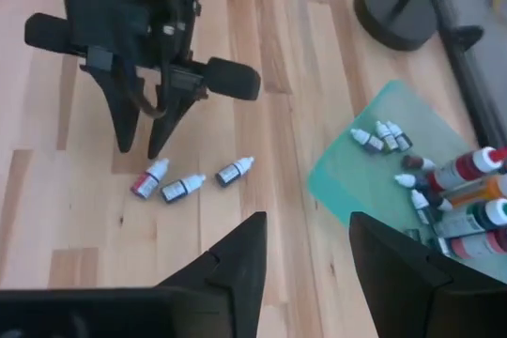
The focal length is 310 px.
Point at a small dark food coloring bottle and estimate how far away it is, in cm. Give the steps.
Position in the image: (236, 170)
Opposite edges: (218, 182), (254, 158)
Size in pixels = √((254 - 218)² + (182 - 158)²) = 43 px
Real size ≈ 5.0 cm
Depth = focal length × real size / size in pixels = 310 × 5.0 / 43 = 36.0 cm
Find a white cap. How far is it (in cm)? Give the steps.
Position in the image: (499, 217)
Opposite edges: (494, 200), (506, 223)
Size in pixels = √((506 - 494)² + (223 - 200)²) = 26 px
Real size ≈ 2.7 cm
Depth = focal length × real size / size in pixels = 310 × 2.7 / 26 = 32.2 cm
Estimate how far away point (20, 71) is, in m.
0.324
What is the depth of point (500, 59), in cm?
206.1
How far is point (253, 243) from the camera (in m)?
0.080
